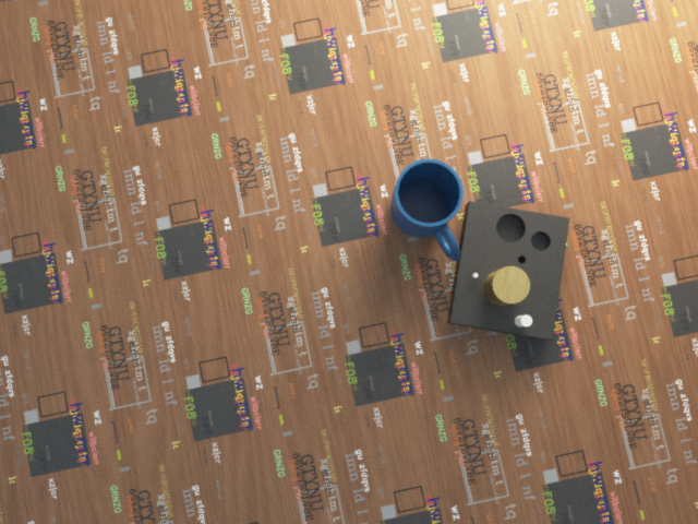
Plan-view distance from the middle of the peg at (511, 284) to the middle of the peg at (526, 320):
1.8 inches
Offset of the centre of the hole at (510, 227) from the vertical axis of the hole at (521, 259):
1.6 inches
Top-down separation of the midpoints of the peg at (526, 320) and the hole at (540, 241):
3.9 inches
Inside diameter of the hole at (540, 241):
0.9 inches
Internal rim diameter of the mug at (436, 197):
2.7 inches
